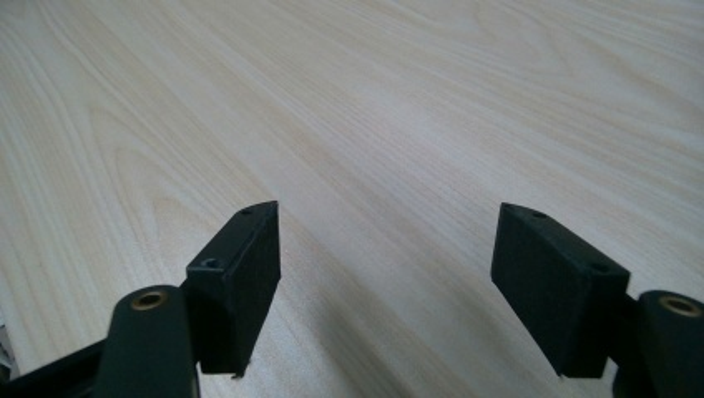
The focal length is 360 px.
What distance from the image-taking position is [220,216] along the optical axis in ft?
0.477

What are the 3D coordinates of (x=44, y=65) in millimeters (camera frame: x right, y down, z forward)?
(-188, -82, 219)

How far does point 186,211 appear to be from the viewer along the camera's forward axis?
0.149 m

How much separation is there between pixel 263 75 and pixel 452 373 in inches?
6.23

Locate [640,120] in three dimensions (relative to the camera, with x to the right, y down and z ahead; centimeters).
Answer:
(11.2, -3.0, 13.9)

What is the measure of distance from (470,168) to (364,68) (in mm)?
75

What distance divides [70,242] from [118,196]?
0.026m

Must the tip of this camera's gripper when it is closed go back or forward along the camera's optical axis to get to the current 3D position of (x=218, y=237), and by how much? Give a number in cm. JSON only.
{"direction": "back", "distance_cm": 3.6}

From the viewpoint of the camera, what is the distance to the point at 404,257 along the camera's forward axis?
4.94 inches

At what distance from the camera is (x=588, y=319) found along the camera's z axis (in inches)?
2.54

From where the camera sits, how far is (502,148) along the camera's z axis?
14.2 cm

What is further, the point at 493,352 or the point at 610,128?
the point at 610,128

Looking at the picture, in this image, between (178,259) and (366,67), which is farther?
(366,67)

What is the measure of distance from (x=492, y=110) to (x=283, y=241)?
102mm

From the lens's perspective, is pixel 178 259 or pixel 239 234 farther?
pixel 178 259

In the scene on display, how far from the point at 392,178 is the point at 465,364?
70 millimetres

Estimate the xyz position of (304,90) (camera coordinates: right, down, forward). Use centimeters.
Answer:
(-2.3, -5.3, 17.5)

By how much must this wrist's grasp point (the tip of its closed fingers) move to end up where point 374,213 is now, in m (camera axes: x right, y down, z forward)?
(0.000, -0.001, 0.023)

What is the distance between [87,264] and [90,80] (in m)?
0.121

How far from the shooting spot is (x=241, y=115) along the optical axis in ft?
0.566

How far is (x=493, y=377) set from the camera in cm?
10.3

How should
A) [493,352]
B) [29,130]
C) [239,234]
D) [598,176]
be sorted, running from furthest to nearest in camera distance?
[29,130] > [598,176] > [493,352] > [239,234]

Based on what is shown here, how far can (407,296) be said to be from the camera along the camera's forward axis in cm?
11.9

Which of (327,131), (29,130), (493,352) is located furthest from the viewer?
(29,130)

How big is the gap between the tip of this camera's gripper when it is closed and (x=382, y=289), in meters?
0.025

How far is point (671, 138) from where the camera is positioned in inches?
5.23

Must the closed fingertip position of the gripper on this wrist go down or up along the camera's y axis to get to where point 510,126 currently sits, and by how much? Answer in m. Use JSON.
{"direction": "up", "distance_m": 0.036}
